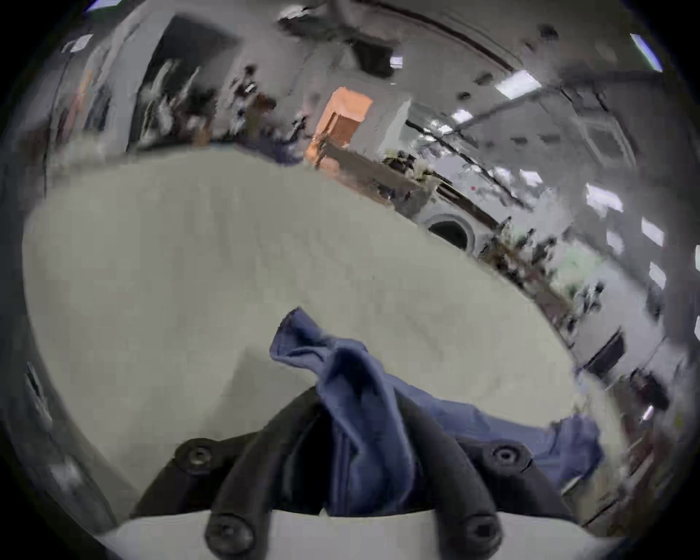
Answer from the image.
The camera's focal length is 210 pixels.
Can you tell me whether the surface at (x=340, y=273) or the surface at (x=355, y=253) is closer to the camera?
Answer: surface at (x=340, y=273)
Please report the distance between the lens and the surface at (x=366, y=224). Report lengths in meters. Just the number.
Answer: 0.571
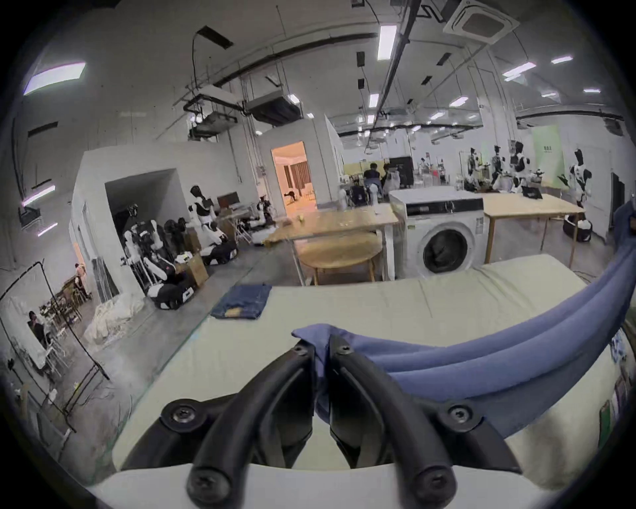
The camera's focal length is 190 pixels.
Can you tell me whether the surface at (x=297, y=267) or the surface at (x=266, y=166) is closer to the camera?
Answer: surface at (x=297, y=267)
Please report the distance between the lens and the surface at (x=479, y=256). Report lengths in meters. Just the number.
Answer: 1.039
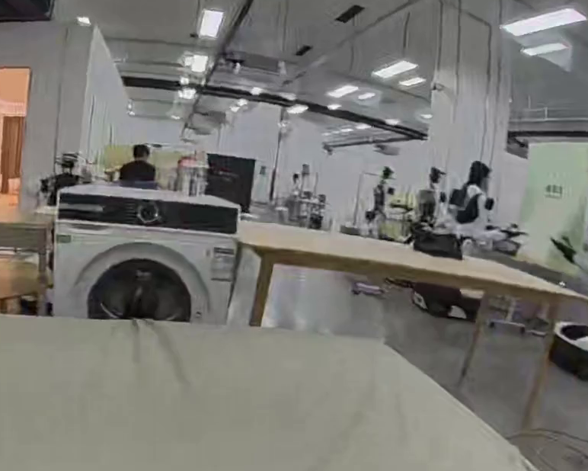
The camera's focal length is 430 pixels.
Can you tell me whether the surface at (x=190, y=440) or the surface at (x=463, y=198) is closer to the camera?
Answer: surface at (x=190, y=440)
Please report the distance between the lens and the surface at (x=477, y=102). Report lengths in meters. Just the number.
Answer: 6.287
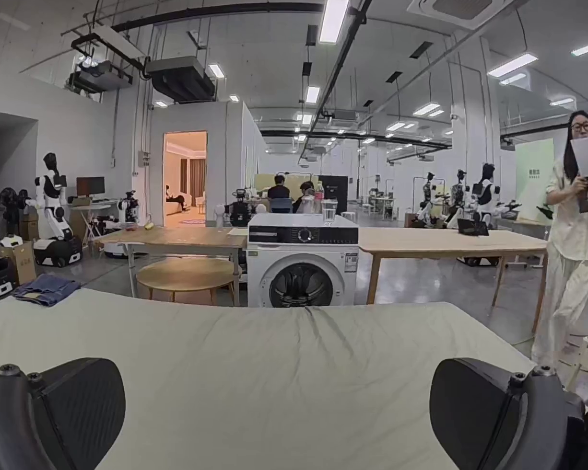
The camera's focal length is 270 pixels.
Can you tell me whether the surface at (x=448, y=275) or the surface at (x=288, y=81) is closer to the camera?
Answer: surface at (x=448, y=275)
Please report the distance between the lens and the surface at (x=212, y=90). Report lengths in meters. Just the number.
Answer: 5.578
